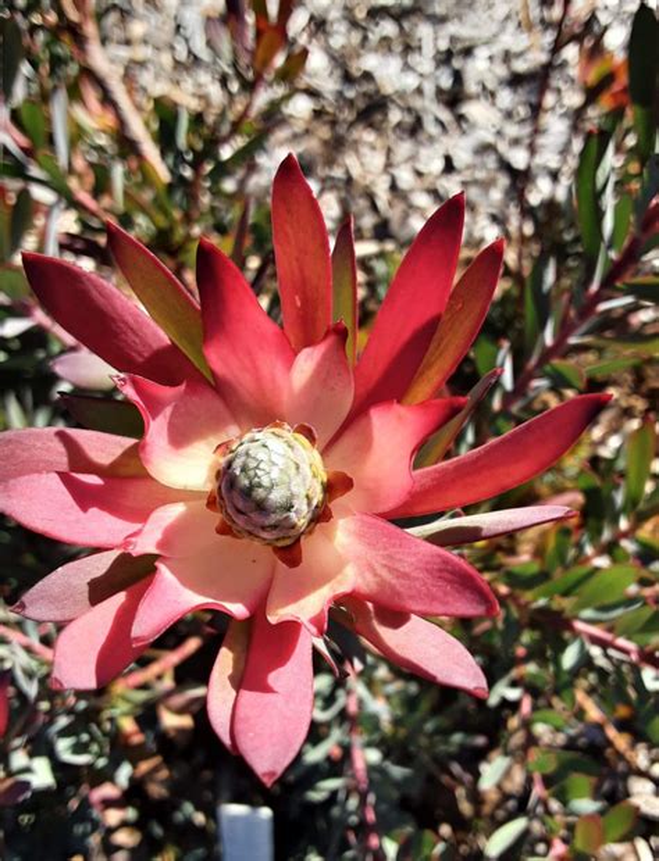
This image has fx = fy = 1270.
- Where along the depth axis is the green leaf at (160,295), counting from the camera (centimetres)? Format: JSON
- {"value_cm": 22.7}
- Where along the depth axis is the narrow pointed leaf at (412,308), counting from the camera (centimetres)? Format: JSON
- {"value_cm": 21.6}
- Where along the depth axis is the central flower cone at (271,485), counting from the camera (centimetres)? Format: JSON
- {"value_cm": 21.6}
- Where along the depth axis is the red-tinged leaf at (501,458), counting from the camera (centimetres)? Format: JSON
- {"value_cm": 20.8}
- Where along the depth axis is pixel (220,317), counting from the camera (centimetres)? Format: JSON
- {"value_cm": 22.1}
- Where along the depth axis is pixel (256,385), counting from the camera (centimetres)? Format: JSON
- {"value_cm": 23.4}
